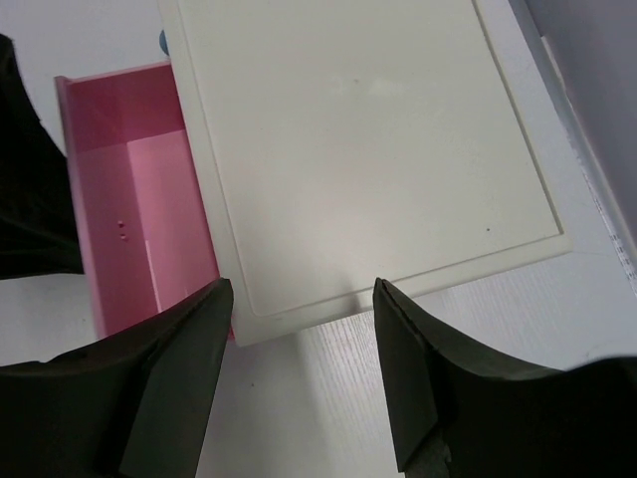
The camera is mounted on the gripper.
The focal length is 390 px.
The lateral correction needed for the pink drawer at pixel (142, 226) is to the left.
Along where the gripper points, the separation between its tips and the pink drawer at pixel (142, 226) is 3.5 inches.
